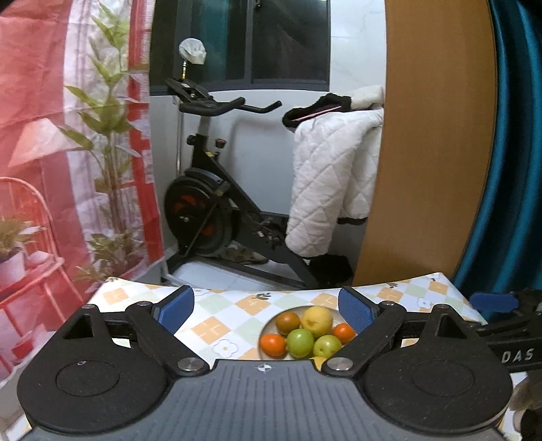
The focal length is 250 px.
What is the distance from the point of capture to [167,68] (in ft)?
4.470

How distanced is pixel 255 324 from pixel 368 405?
0.442 m

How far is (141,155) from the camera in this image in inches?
36.18

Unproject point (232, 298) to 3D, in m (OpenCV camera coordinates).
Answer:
(-0.069, 0.148, 0.527)

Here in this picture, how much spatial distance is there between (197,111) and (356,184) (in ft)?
2.105

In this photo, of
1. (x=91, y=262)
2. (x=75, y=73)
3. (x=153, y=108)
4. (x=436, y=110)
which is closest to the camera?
(x=436, y=110)

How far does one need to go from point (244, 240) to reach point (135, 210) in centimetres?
56.5

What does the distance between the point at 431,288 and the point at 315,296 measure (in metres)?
0.315

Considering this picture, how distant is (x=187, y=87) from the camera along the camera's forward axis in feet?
3.456

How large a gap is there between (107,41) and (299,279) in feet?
4.622

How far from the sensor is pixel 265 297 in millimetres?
535

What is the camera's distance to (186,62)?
1.312 m

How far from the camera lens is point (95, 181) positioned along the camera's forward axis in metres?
0.752

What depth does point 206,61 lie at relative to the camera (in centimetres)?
138.8

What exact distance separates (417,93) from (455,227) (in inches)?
14.38

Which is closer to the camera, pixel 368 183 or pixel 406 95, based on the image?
pixel 406 95

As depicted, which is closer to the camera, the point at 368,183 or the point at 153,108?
the point at 368,183

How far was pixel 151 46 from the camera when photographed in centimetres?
119.4

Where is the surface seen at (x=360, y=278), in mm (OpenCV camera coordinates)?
(299, 152, 741)

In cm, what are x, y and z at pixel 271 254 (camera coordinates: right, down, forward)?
(3.0, 12.2, 121.5)

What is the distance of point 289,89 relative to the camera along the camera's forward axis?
1.145 meters

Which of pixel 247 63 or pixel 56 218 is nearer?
pixel 56 218

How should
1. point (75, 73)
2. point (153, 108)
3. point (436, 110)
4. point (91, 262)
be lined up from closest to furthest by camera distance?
point (436, 110), point (75, 73), point (91, 262), point (153, 108)
